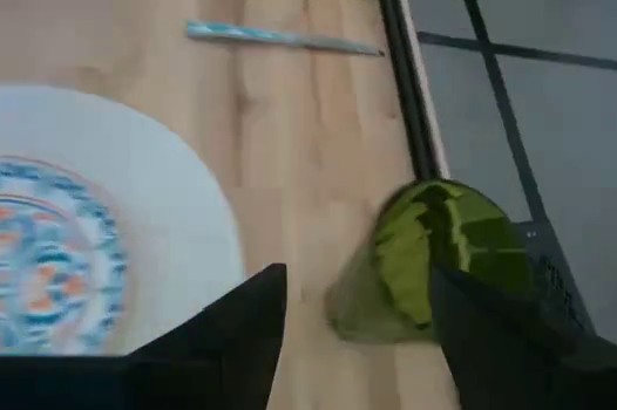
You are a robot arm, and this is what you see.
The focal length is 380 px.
**Please report the left/right offset of the patterned plate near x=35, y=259 from the gripper. A rough figure will do.**
Left: 226 millimeters.

**How far forward, along the gripper's axis, is the patterned plate from the tips of the jaws? A rough figure will do.**
158 millimeters.

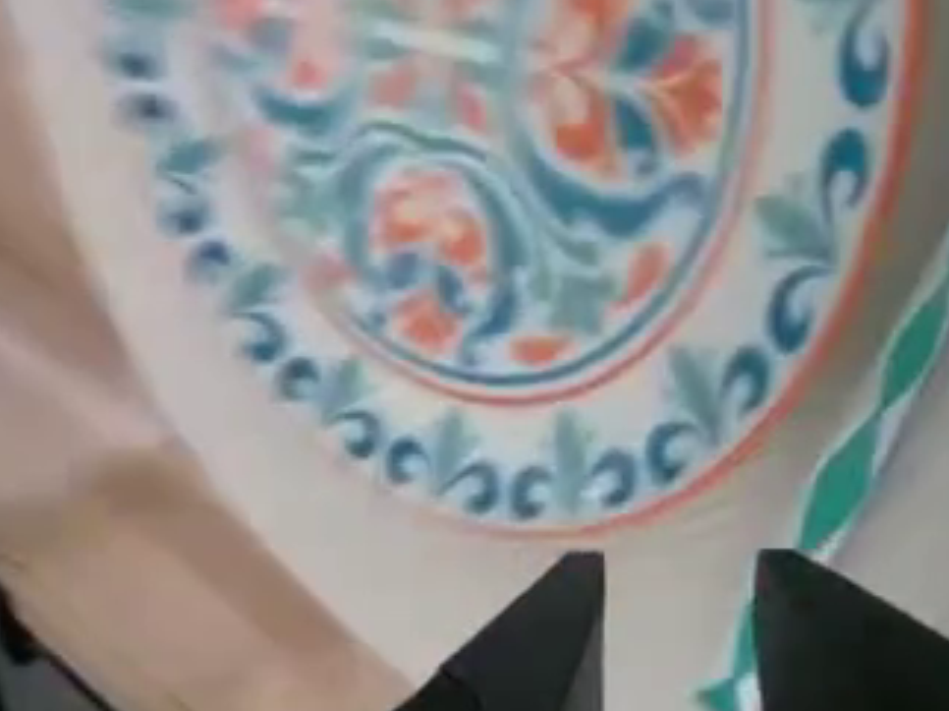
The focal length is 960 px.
**Please report the left/right offset of the patterned plate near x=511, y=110 from the gripper. A rough figure will do.**
Left: 25 millimeters.

**How far forward, along the gripper's axis, is the patterned plate from the tips of the jaws? A rough figure will do.**
98 millimeters.

